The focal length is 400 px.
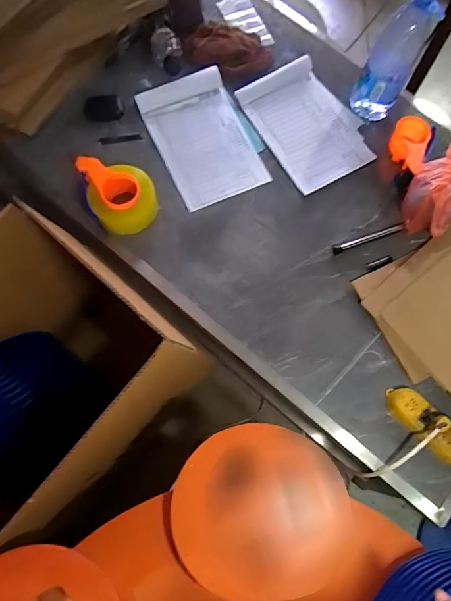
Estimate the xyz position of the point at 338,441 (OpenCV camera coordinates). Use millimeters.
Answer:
(220, 277, 728)

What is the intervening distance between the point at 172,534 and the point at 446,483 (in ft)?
1.72

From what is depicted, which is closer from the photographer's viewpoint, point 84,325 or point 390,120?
point 390,120

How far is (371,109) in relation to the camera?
991 millimetres

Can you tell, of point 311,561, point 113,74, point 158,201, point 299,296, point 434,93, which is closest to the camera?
point 311,561

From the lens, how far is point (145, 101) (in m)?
0.99

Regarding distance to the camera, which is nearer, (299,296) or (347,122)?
(299,296)

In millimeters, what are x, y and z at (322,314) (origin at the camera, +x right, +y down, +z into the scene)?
(206, 34, 822)

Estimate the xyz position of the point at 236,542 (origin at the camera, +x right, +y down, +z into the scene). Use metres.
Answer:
(0.016, 0.383, 0.577)

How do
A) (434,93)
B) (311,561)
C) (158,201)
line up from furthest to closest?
(434,93) > (158,201) > (311,561)

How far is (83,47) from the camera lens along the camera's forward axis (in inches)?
38.37

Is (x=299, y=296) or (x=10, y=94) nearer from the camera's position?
(x=299, y=296)

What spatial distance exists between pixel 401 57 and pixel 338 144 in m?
0.20

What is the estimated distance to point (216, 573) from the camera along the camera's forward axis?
56.1 cm

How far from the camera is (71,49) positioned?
3.150 feet

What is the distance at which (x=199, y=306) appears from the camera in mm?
827

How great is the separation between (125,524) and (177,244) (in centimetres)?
55.8

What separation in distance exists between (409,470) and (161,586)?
0.49 m

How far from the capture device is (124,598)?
584 millimetres

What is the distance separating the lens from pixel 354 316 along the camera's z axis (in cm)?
81.6

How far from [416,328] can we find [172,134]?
697 millimetres

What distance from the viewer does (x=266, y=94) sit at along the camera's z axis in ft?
3.32

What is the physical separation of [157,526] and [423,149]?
3.046ft
